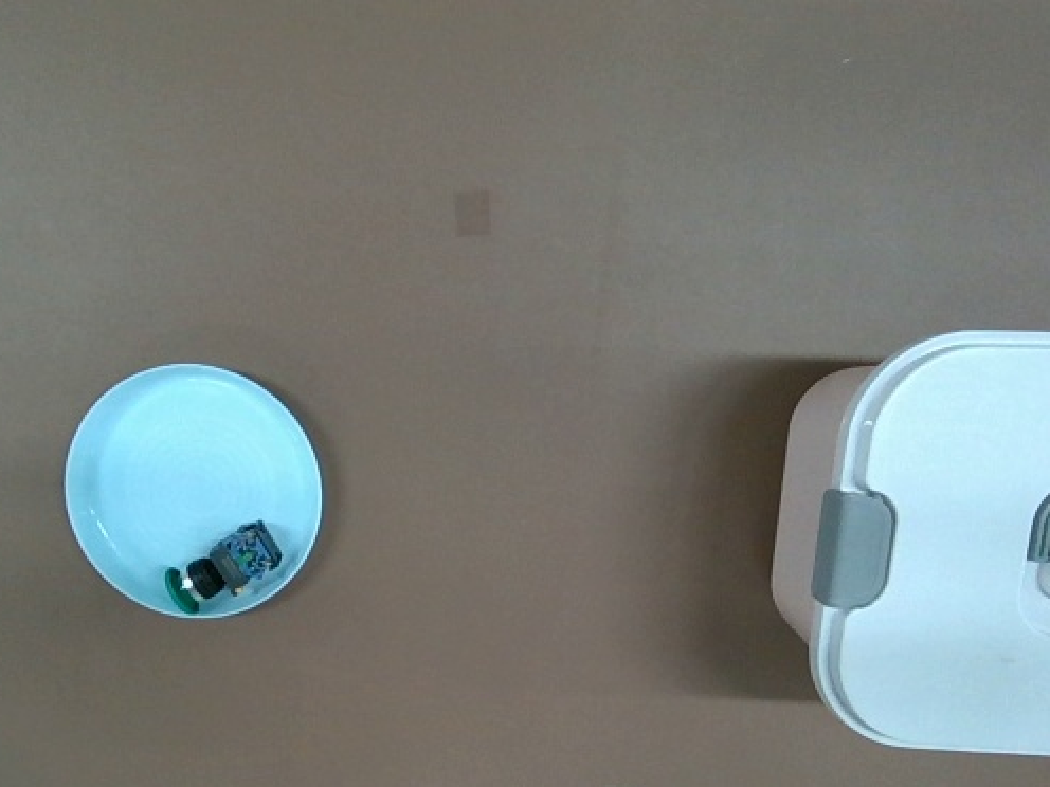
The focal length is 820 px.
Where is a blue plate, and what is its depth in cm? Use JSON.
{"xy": [189, 453], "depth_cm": 59.5}
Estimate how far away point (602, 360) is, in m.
0.58
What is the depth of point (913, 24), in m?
0.53
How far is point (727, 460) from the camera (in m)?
0.59
